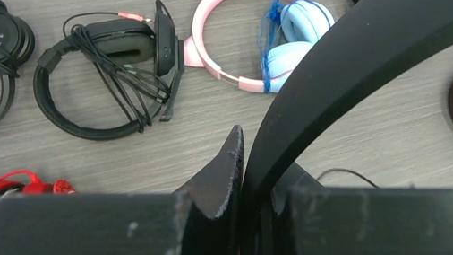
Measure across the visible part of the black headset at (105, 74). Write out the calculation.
Physical size ≈ 17.8 cm
Opposite edges: (34, 88), (183, 60)
Size in the image = √((183 - 34)² + (88 - 60)²) = 152 px
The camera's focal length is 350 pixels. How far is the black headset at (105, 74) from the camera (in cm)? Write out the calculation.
Distance = focal length · physical size / size in the image = 350 · 17.8 / 152 = 41.0 cm
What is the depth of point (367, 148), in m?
0.519
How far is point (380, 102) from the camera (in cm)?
54.9
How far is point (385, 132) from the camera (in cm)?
53.3
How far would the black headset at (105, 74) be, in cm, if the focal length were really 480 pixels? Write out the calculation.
Distance = focal length · physical size / size in the image = 480 · 17.8 / 152 = 56.2 cm
